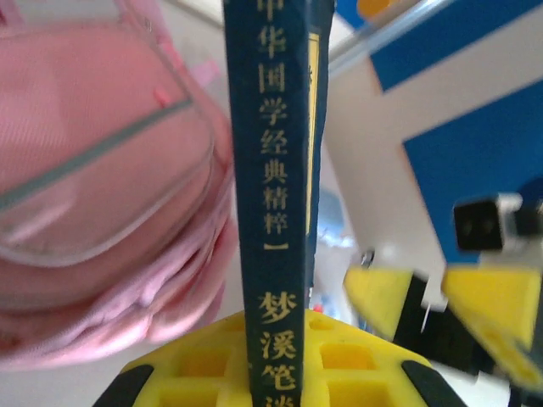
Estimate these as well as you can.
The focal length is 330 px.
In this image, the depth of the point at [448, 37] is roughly 62.7 cm.
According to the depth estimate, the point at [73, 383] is 24.0 cm from the camera.
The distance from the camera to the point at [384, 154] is 70.2 cm.
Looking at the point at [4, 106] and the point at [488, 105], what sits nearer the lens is the point at [4, 106].
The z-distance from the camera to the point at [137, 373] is 6.1 cm.
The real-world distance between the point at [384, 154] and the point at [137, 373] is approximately 70.5 cm.
